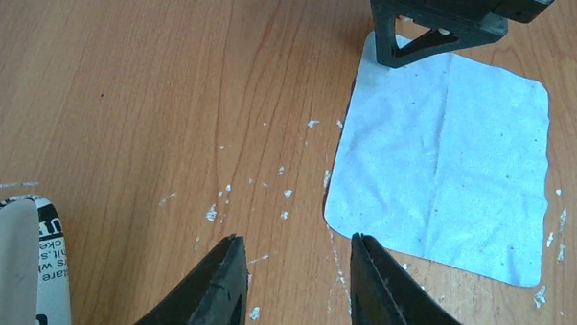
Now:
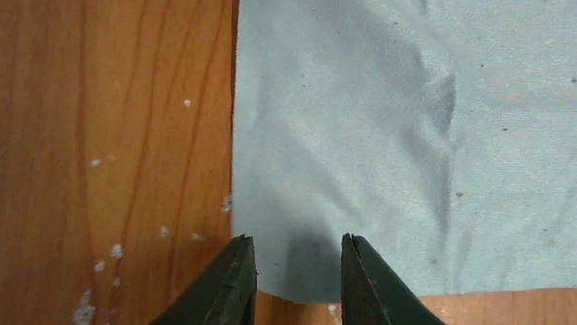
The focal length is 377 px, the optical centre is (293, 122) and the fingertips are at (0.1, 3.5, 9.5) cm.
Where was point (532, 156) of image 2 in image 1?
[478, 205]
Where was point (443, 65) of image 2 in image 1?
[433, 148]
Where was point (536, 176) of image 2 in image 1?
[478, 215]
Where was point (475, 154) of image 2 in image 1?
[447, 194]
